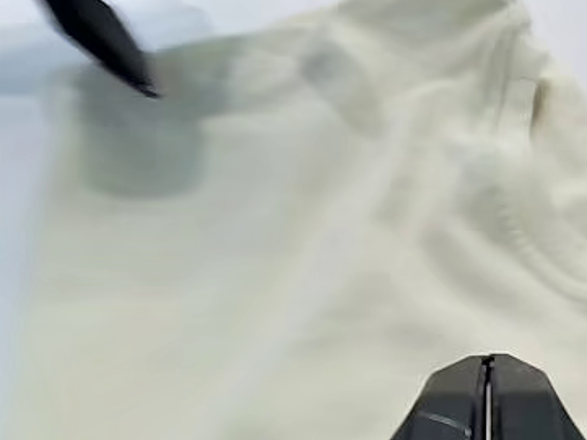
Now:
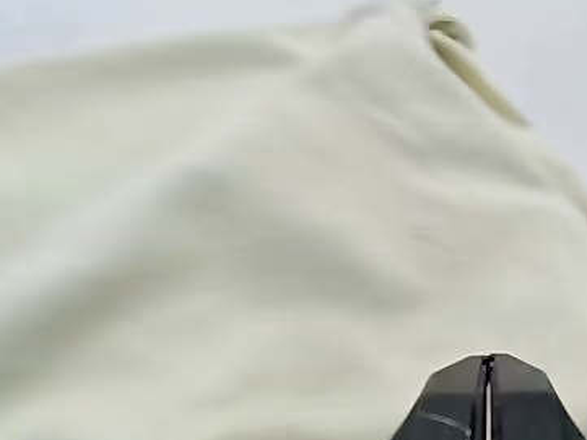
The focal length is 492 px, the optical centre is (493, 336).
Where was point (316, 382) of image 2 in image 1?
[537, 195]
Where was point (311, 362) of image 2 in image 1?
[532, 184]
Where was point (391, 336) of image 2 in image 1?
[584, 168]
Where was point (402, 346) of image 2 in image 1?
out of view
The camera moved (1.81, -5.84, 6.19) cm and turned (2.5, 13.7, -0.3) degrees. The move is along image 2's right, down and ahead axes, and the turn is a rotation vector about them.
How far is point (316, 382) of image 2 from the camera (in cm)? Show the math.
Match in image 1: (537, 195)
Lens distortion: small
Without the rotation = (537, 195) rotated by (-2.5, -13.7, 0.3) degrees = (420, 217)
Parallax in y = 217 − 382 = -165 px
Pixels from centre = 217 − 336 = -119 px
Depth = (focal length × move down − pixels from centre × move ahead) ÷ parallax = (492 × (-5.84) − (-119) × 6.19) ÷ (-165) = (-2873.28 − (-736.61)) ÷ (-165) = -2136.67 ÷ (-165) = 12.9 cm
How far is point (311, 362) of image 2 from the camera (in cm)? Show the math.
Match in image 1: (532, 184)
Lens distortion: small
Without the rotation = (532, 184) rotated by (-2.5, -13.7, 0.3) degrees = (415, 206)
Parallax in y = 206 − 362 = -156 px
Pixels from centre = 206 − 336 = -130 px
Depth = (focal length × move down − pixels from centre × move ahead) ÷ parallax = (492 × (-5.84) − (-130) × 6.19) ÷ (-156) = (-2873.28 − (-804.7)) ÷ (-156) = -2068.58 ÷ (-156) = 13.3 cm
